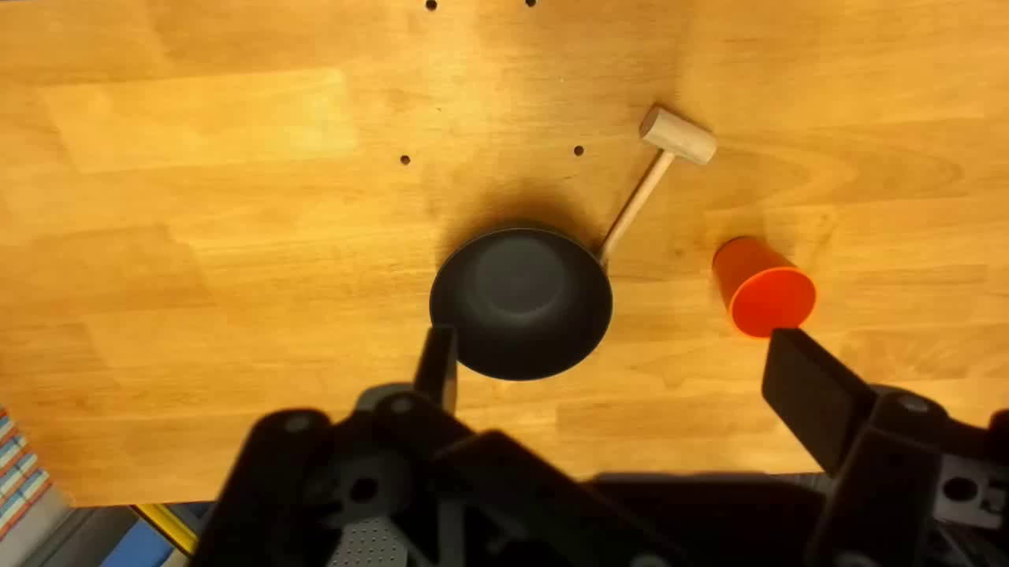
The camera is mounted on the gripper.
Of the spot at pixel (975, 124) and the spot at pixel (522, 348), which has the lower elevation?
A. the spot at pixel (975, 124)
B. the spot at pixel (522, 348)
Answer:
A.
